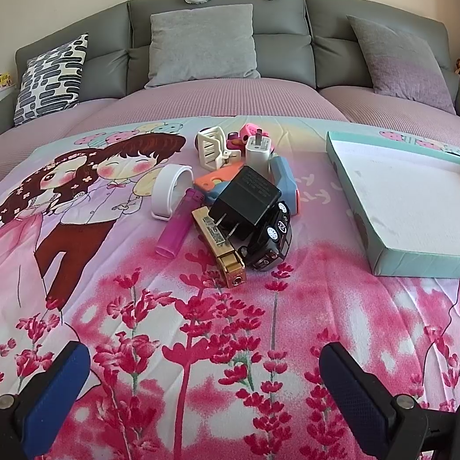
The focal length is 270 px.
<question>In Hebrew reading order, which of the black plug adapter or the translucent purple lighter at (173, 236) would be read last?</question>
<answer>the translucent purple lighter</answer>
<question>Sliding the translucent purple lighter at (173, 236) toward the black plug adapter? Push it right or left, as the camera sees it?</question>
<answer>right</answer>
